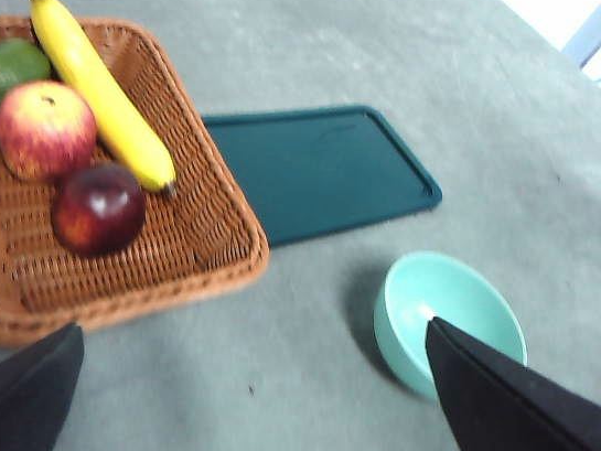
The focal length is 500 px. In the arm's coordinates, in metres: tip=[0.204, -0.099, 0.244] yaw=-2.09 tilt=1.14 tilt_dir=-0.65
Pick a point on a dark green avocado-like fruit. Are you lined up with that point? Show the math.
Dark green avocado-like fruit: at (1, 72)
Where the gripper would land, going straight down: below the image
Error right in the image: about -0.161 m
Error up in the image: about 0.280 m
Image right, in the arm's axes = (cos(yaw), sin(yaw)) = (cos(-2.09), sin(-2.09)) = (-0.496, -0.868)
Image up, in the arm's axes = (-sin(yaw), cos(yaw)) = (0.868, -0.496)
Move = error right * image right + error up * image up = -0.161 * (-0.496, -0.868) + 0.280 * (0.868, -0.496) = (0.323, 0.001) m
New position = tip + move = (0.204, -0.099) + (0.323, 0.001) = (0.527, -0.098) m
Length of the move = sqrt(0.323^2 + 0.001^2) = 0.323 m
Lined up (within 0.02 m)? 0.323 >= 0.02, so no
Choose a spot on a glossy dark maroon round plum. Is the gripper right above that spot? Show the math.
Glossy dark maroon round plum: at (99, 210)
Where the gripper would land, going straight down: below the image
Error right in the image: about -0.065 m
Error up in the image: about 0.167 m
Image right, in the arm's axes = (cos(yaw), sin(yaw)) = (cos(-2.09), sin(-2.09)) = (-0.496, -0.868)
Image up, in the arm's axes = (-sin(yaw), cos(yaw)) = (0.868, -0.496)
Move = error right * image right + error up * image up = -0.065 * (-0.496, -0.868) + 0.167 * (0.868, -0.496) = (0.177, -0.026) m
New position = tip + move = (0.204, -0.099) + (0.177, -0.026) = (0.381, -0.125) m
Length of the move = sqrt(0.177^2 + (-0.026)^2) = 0.179 m
Lined up (within 0.02 m)? 0.179 >= 0.02, so no
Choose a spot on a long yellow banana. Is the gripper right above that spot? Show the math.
Long yellow banana: at (96, 85)
Where the gripper would land, going straight down: below the image
Error right in the image: about -0.096 m
Error up in the image: about 0.299 m
Image right, in the arm's axes = (cos(yaw), sin(yaw)) = (cos(-2.09), sin(-2.09)) = (-0.496, -0.868)
Image up, in the arm's axes = (-sin(yaw), cos(yaw)) = (0.868, -0.496)
Move = error right * image right + error up * image up = -0.096 * (-0.496, -0.868) + 0.299 * (0.868, -0.496) = (0.307, -0.065) m
New position = tip + move = (0.204, -0.099) + (0.307, -0.065) = (0.511, -0.164) m
Length of the move = sqrt(0.307^2 + (-0.065)^2) = 0.314 m
Lined up (within 0.02 m)? 0.314 >= 0.02, so no
